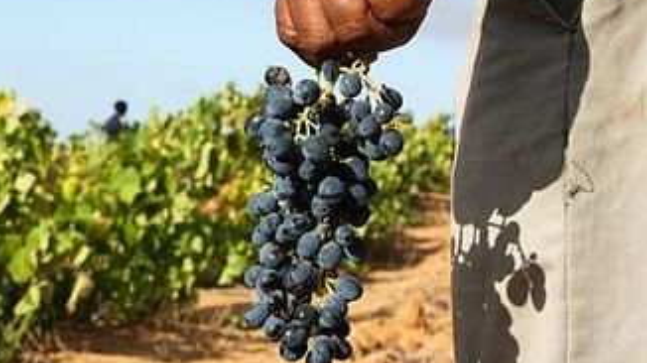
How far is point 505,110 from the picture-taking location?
1600 mm

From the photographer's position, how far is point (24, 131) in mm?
7913

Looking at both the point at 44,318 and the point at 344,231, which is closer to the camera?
the point at 344,231

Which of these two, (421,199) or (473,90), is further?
(421,199)

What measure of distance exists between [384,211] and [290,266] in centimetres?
1336

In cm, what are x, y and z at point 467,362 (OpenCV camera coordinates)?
(14, 18, 167)

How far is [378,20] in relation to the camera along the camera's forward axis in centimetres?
148

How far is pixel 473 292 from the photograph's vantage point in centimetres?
165

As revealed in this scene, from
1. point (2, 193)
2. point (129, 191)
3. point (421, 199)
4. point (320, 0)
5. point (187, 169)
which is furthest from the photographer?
point (421, 199)

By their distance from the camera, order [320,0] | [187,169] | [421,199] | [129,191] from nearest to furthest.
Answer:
1. [320,0]
2. [129,191]
3. [187,169]
4. [421,199]

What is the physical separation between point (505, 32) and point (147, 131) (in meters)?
9.65

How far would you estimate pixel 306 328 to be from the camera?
1.58 meters

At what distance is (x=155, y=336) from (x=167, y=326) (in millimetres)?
417

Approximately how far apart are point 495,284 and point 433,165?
19.9m

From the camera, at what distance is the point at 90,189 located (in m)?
8.71

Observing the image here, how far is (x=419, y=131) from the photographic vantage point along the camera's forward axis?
21730 millimetres

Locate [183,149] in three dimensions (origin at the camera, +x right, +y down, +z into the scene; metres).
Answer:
(-0.89, -0.20, 10.70)

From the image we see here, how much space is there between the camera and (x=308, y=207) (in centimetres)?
160

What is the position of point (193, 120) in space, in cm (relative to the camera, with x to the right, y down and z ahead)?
(-92, -44, 1197)

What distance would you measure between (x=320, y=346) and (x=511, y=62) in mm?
319

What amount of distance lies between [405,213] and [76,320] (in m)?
8.66

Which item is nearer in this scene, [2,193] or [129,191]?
[2,193]

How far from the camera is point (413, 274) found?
42.1 ft
